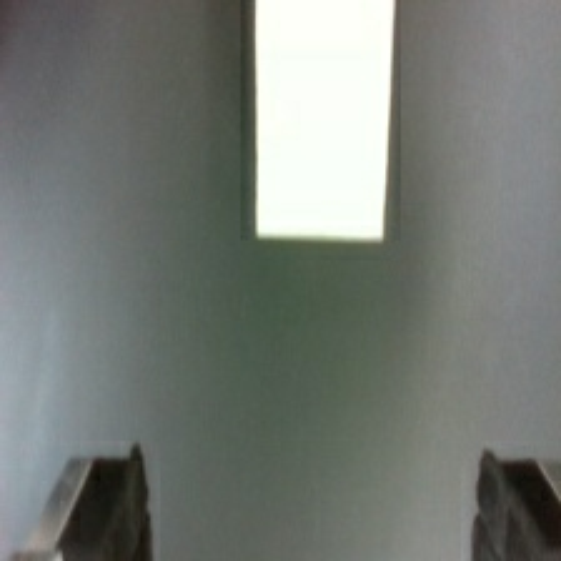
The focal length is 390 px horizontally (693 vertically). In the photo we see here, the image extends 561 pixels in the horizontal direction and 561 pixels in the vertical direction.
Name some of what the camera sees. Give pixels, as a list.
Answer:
- white leg (324, 118)

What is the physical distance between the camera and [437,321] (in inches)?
5.34

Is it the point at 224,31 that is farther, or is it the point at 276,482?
the point at 276,482

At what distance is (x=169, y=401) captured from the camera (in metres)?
0.139

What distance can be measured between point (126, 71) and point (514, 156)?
0.123 meters

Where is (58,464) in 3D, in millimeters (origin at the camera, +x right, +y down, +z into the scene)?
(-81, 38, 143)

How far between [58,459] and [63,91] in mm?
73

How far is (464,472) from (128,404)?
4.76 inches

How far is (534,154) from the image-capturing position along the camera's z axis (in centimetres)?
12.7

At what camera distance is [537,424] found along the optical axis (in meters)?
0.142

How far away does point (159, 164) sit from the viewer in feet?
0.416

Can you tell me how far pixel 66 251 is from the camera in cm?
13.1

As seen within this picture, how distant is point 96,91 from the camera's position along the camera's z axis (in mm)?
123

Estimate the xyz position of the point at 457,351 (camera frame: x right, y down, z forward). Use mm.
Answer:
(60, 15, 137)

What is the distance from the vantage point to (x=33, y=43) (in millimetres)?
121
